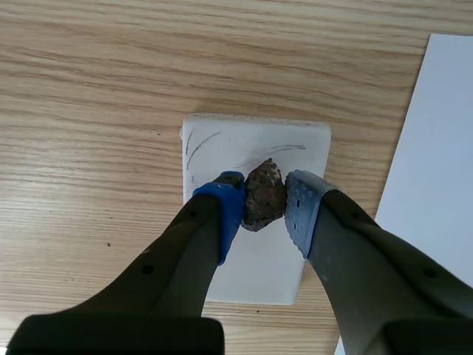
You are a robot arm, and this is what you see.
I'm wondering whether the brown mineral is less wide than 8 mm. Yes or no?
Answer:
No.
Let me know the depth of the white streak plate. Give it in mm.
Answer:
I'd estimate 119 mm.
